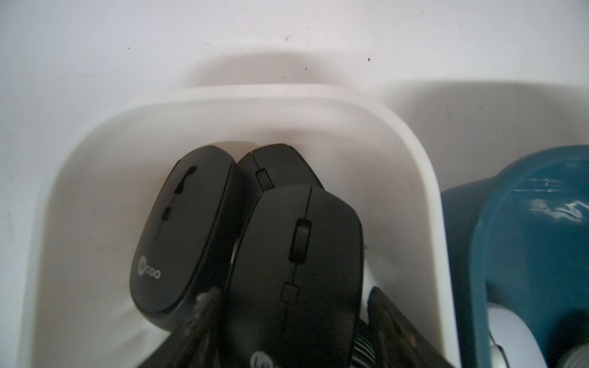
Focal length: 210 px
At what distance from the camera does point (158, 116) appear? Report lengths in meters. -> 0.10 m
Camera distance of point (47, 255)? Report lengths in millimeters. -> 82 mm
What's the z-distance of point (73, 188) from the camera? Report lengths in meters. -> 0.09 m
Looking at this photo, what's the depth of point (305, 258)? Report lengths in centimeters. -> 9 cm
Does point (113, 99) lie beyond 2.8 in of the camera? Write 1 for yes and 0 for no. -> 1
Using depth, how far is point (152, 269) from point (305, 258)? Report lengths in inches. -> 3 in
